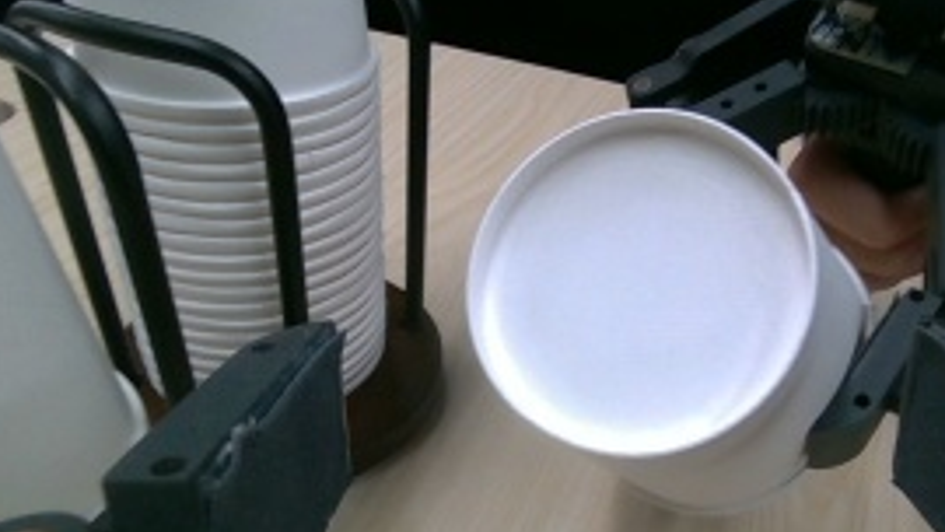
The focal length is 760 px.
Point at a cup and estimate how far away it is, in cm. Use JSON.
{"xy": [670, 299], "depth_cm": 11.4}
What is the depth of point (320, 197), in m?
0.19
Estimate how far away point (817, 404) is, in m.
0.14
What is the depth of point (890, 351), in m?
0.15
